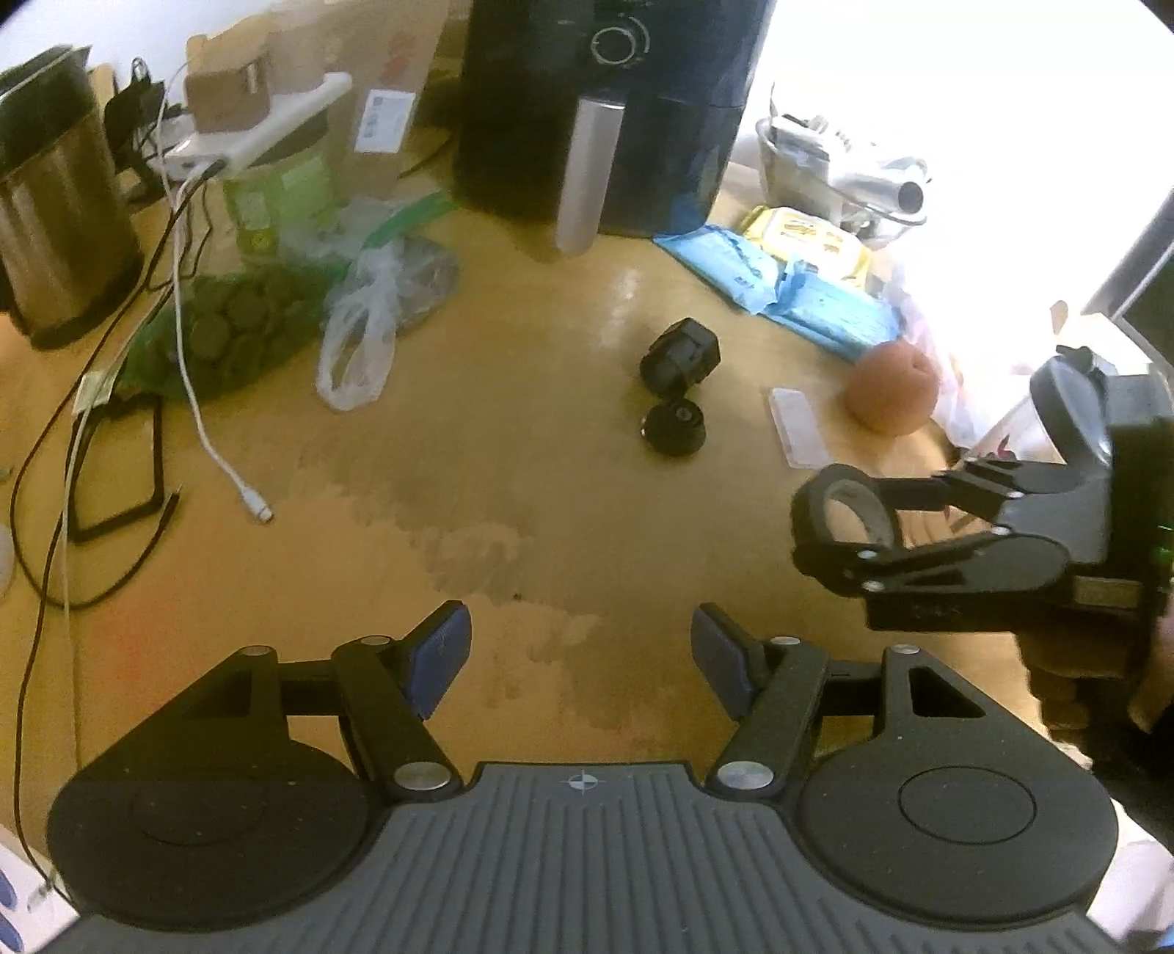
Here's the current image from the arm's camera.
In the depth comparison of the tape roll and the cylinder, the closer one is the tape roll.
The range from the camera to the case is 376 mm.
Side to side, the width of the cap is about 42 mm.
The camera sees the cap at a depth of 343 mm.
